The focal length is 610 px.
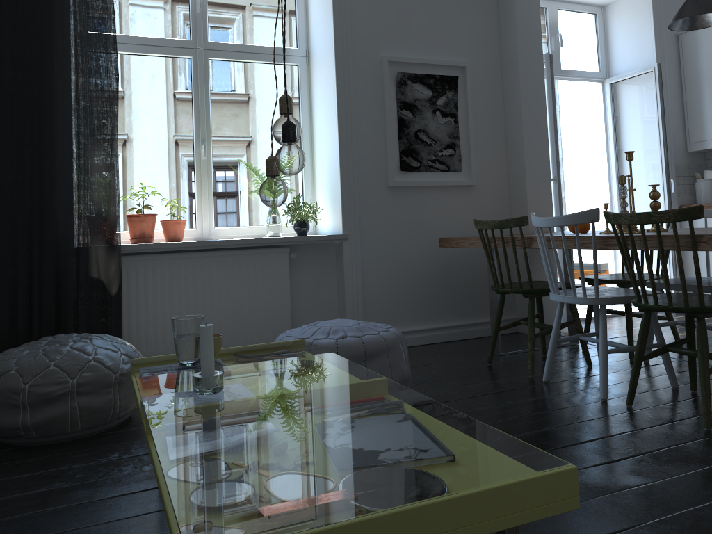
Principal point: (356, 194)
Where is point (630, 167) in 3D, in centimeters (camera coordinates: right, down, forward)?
(136, -13, 304)

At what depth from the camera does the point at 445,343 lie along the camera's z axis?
4160 mm

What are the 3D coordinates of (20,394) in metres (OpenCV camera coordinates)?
(-1.29, 0.77, 2.36)

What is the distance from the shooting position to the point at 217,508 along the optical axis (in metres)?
8.95

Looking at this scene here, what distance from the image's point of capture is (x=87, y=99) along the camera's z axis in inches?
131

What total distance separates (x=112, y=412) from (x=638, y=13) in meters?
5.09

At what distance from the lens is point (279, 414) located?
27.0 feet

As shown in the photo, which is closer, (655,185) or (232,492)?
(655,185)

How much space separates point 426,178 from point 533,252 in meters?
0.92

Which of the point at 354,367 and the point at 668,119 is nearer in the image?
the point at 668,119

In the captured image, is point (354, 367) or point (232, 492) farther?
point (232, 492)

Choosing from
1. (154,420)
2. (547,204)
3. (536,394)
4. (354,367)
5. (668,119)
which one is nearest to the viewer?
(536,394)

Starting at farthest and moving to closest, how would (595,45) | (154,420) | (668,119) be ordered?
(595,45), (154,420), (668,119)

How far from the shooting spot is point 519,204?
4.41 m

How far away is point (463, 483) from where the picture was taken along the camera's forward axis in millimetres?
8189

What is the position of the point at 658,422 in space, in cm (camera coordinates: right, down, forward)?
(117, 88, 236)

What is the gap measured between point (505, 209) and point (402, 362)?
2200 millimetres

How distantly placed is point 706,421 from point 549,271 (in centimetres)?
92

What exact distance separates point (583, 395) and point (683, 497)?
105cm

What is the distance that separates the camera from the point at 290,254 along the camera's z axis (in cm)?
387

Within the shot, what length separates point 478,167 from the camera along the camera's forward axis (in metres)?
4.42

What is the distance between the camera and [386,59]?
4.15 meters

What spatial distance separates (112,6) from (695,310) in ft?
10.6
